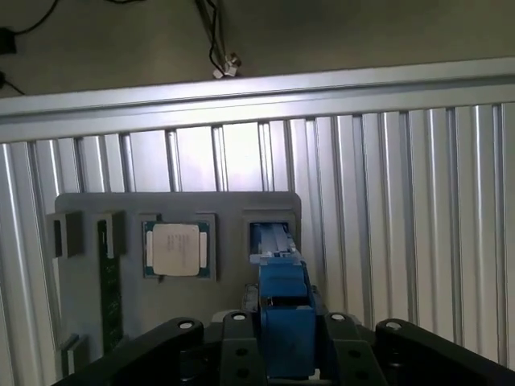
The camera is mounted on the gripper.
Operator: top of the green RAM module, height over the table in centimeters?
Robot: 2.2cm
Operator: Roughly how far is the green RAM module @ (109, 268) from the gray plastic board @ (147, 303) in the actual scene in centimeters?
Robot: 4.5cm
